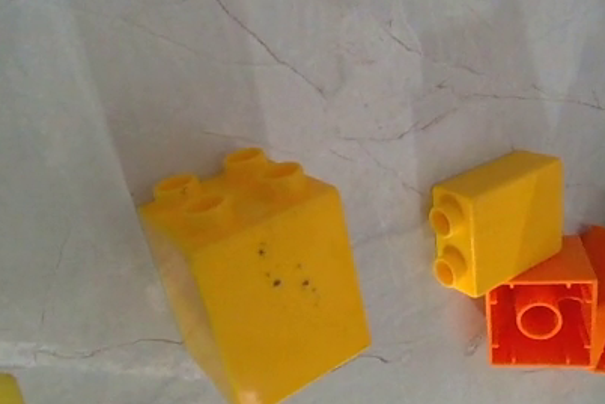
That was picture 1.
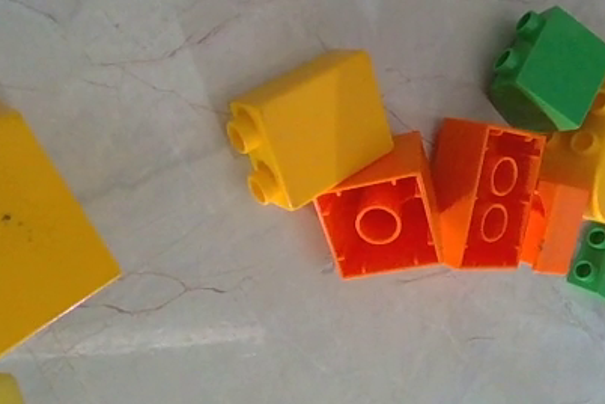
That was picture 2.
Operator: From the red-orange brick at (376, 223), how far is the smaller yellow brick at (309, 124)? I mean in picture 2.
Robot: 4 cm
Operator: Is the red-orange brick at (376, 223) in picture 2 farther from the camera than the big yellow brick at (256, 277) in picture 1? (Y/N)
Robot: Y
